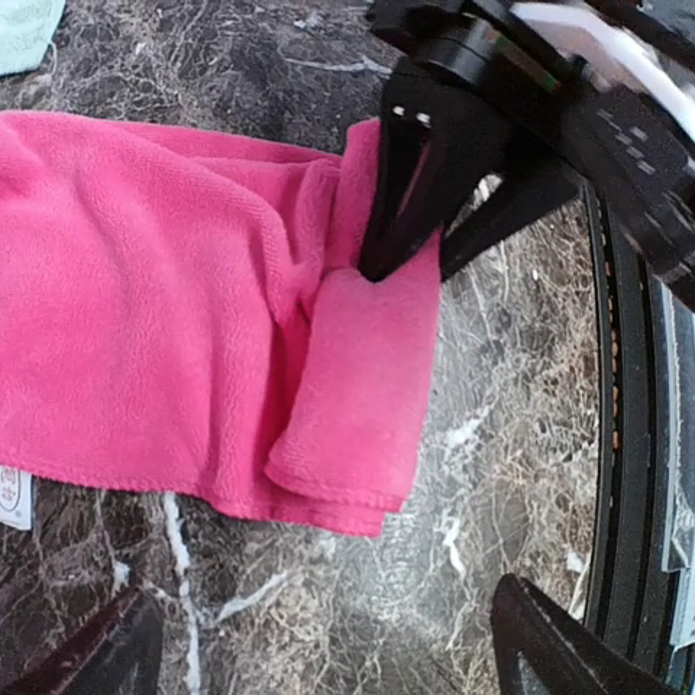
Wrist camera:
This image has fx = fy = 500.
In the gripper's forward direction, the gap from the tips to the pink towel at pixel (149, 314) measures 99 millimeters.
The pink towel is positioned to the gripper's left.
